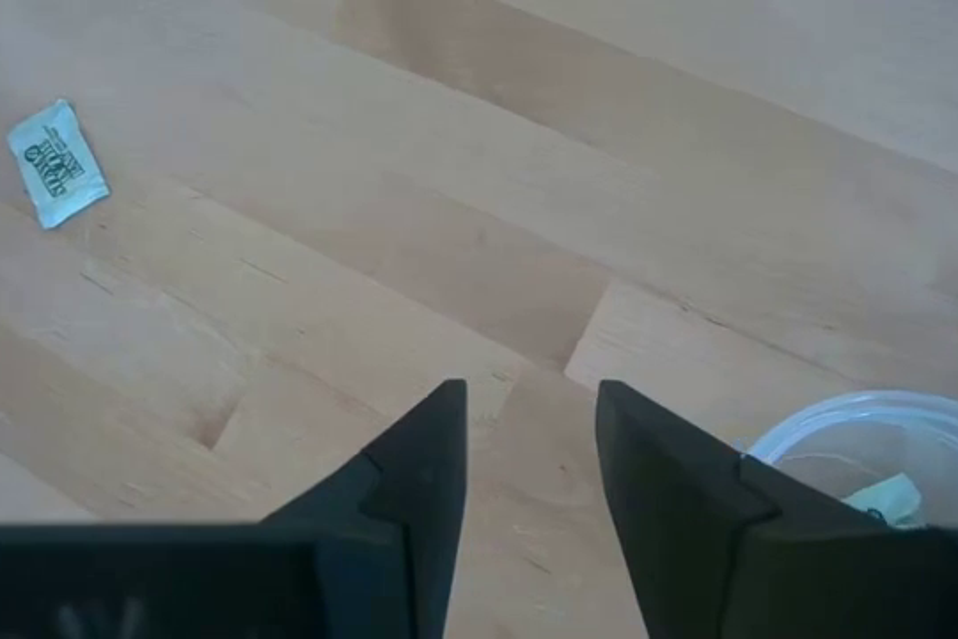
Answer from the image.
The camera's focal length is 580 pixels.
In reality, the small green packet at (x=61, y=171) is 35 mm wide.
The distance from the camera to the small green packet at (x=61, y=171) is 275 mm.
